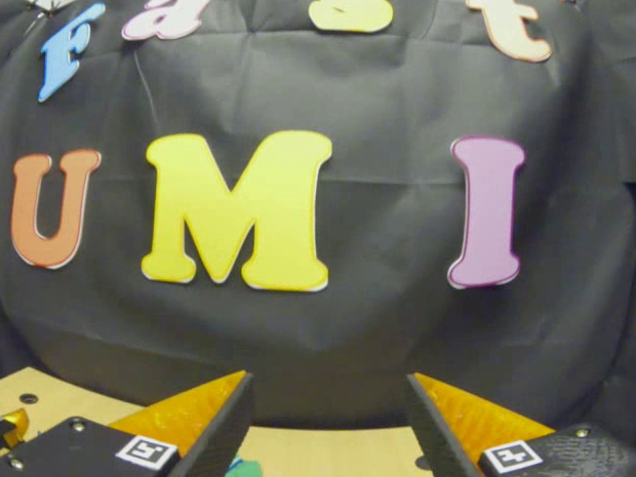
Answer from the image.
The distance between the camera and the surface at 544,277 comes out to 0.543 m.
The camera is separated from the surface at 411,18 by 0.577 m.
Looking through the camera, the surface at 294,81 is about 0.578 m away.
